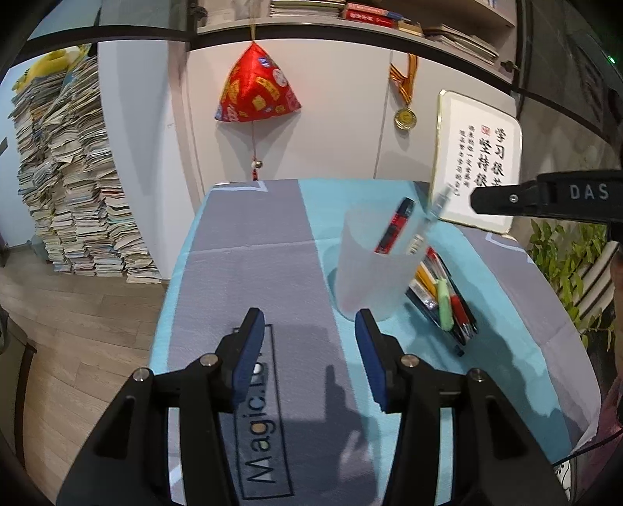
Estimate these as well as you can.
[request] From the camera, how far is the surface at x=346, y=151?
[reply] about 62.9 cm
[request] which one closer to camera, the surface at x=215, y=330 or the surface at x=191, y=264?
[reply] the surface at x=215, y=330
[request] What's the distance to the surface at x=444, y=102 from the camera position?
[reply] about 30.9 cm
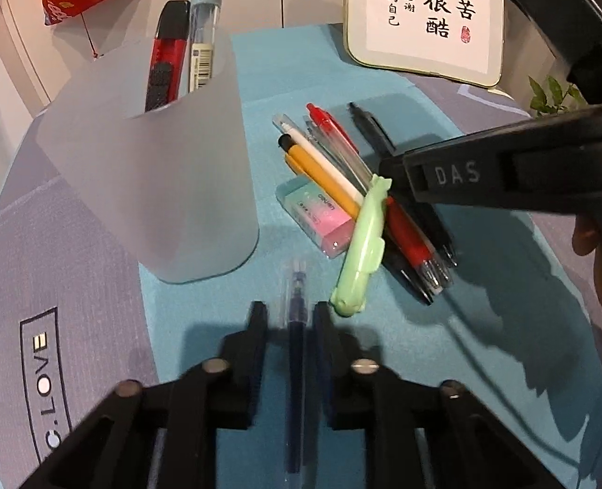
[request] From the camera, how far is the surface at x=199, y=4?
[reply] about 7.0 cm
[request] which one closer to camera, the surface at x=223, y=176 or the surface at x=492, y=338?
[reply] the surface at x=223, y=176
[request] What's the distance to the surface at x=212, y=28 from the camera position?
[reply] about 7.8 cm
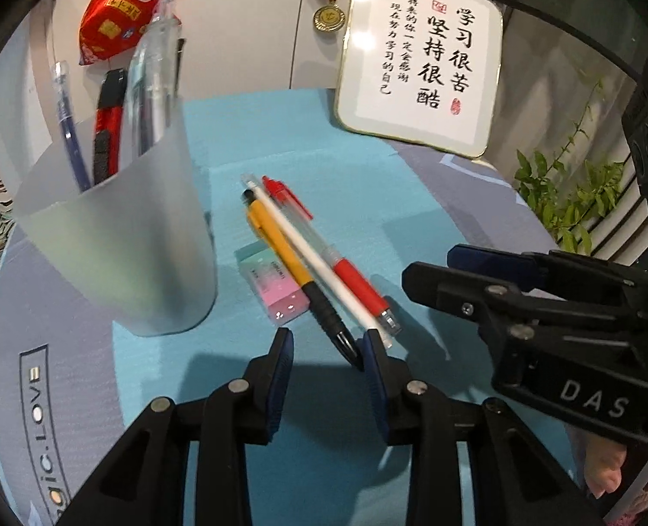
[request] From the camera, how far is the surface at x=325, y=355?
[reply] about 12.7 cm
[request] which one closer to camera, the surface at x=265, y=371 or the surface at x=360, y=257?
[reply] the surface at x=265, y=371
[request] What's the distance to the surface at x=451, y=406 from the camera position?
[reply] about 6.3 cm
